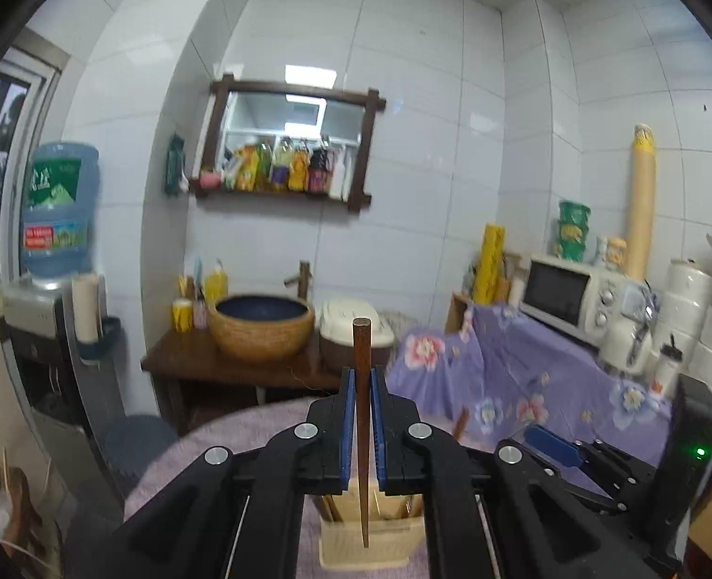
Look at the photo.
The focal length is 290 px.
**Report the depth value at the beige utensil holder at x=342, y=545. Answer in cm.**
Looks like 24.9 cm.

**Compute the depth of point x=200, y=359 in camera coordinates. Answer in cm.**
Depth: 82.6 cm.

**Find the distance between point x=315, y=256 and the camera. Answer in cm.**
I'd say 124.4 cm.

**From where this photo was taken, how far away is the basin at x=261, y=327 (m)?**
Roughly 0.819 m from the viewpoint.

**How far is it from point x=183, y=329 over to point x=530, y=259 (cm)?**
Approximately 142.3 cm.

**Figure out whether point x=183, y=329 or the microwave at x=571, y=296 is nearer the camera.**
The microwave at x=571, y=296.

